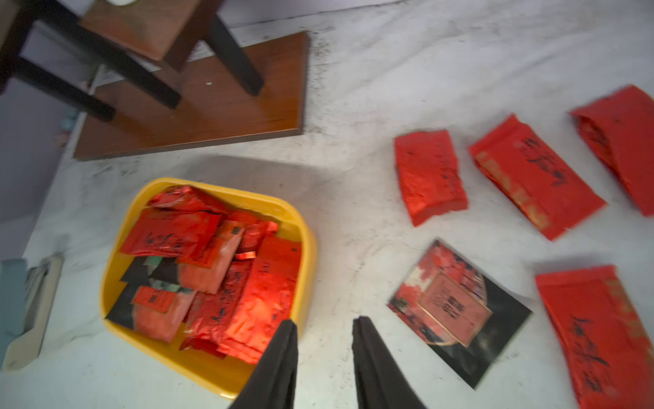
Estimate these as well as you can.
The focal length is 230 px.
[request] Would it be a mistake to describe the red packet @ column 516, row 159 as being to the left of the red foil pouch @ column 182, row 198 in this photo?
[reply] Yes
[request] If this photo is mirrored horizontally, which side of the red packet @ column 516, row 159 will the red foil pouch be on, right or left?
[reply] Right
